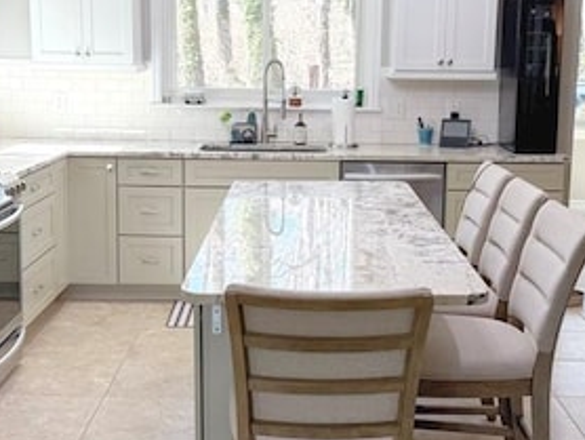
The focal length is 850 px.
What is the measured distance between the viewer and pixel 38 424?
3.47 m

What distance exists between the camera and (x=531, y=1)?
4884 millimetres

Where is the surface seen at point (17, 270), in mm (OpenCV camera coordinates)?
(-1281, 234, 4023)

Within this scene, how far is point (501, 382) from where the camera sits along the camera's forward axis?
2520 millimetres

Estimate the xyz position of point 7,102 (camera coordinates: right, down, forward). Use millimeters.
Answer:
(-1821, -756, 5482)

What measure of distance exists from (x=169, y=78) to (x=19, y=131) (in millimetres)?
1014

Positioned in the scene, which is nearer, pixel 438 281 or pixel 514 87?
pixel 438 281

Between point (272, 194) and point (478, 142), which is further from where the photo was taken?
point (478, 142)

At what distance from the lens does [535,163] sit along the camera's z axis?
4.91 m

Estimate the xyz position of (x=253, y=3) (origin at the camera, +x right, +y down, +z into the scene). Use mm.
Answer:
(-252, -1411, 5520)

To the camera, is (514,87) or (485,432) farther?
(514,87)

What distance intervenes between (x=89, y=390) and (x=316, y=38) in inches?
111

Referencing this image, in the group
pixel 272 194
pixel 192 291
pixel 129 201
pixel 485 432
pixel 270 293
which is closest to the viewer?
pixel 270 293

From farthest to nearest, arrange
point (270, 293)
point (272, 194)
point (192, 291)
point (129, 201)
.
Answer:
point (129, 201) → point (272, 194) → point (192, 291) → point (270, 293)

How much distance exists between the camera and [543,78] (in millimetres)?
4918

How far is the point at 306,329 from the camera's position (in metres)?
1.81

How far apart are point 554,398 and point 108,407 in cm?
193

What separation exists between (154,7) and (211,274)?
3463 millimetres

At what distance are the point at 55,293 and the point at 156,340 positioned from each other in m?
0.78

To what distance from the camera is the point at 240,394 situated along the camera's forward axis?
6.24 feet

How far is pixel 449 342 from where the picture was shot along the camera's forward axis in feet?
8.51

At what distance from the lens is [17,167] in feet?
14.0

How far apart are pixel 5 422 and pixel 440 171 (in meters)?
2.72
